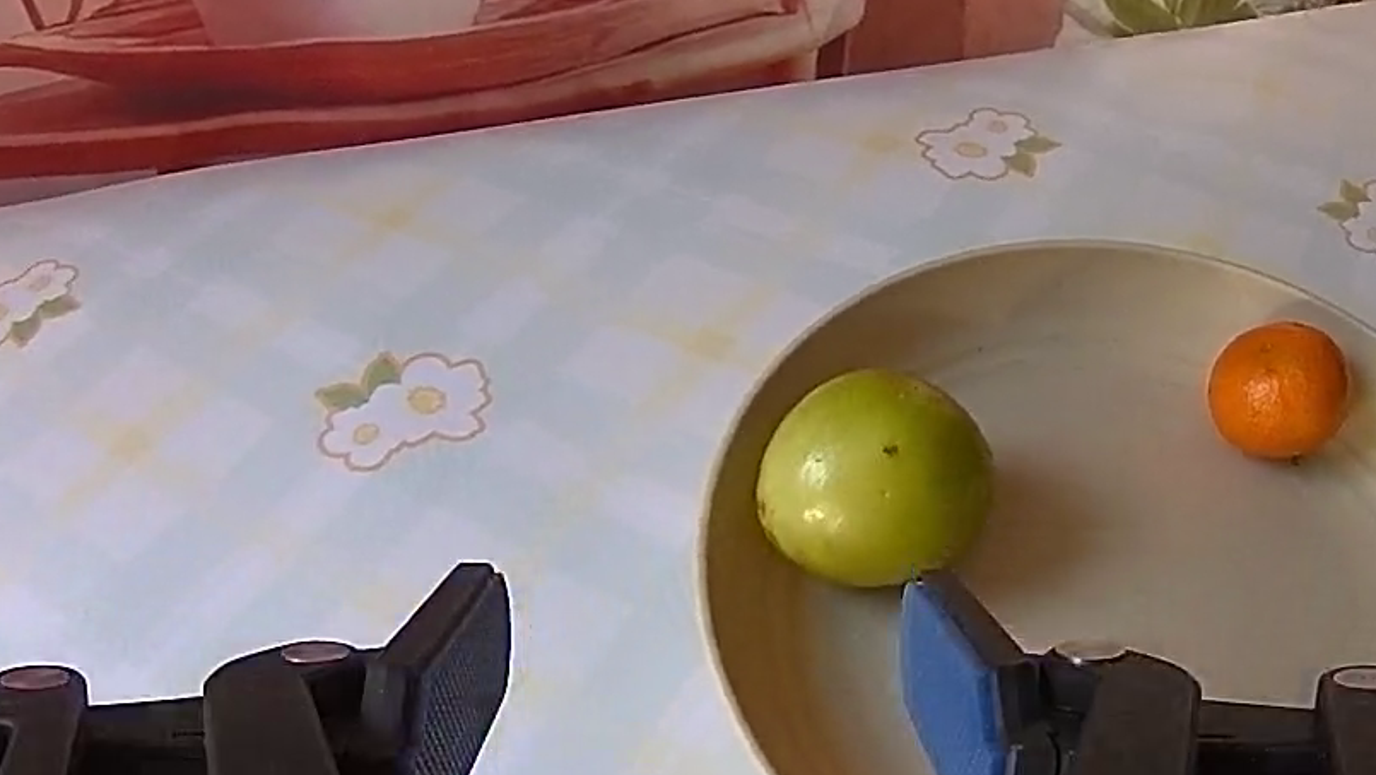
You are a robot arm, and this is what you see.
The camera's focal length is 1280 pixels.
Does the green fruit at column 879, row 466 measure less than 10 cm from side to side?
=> yes
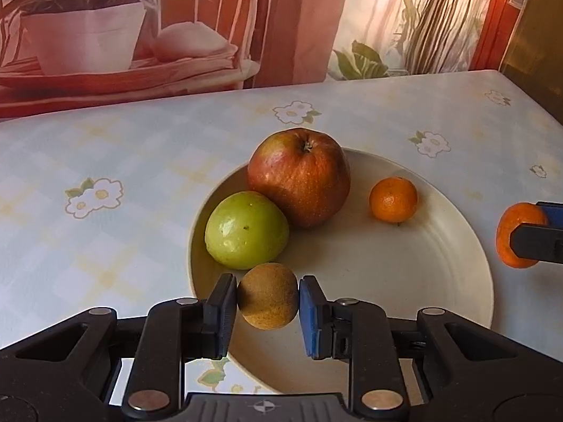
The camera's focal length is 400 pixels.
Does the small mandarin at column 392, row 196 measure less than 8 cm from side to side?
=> yes
